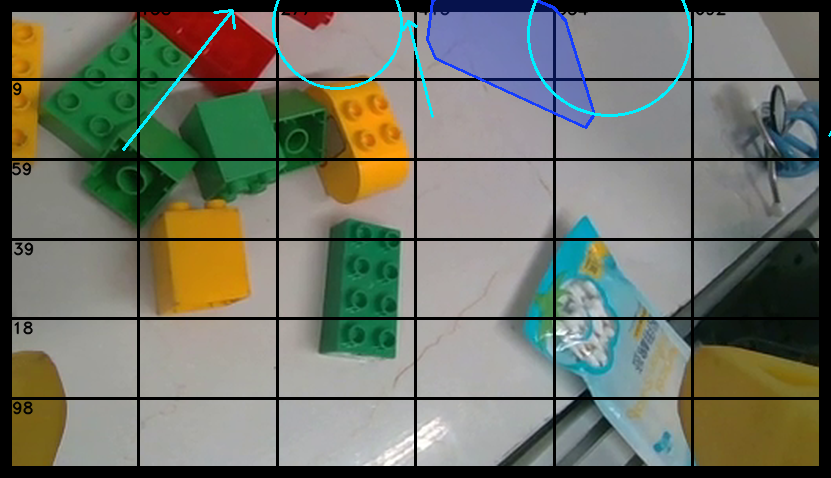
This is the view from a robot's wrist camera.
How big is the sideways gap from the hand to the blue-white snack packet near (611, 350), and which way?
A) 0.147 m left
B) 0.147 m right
B
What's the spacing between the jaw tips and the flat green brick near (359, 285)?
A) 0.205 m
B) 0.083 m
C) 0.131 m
A
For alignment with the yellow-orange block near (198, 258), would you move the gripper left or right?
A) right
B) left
B
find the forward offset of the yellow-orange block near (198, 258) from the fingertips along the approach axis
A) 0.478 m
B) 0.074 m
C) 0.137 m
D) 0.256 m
C
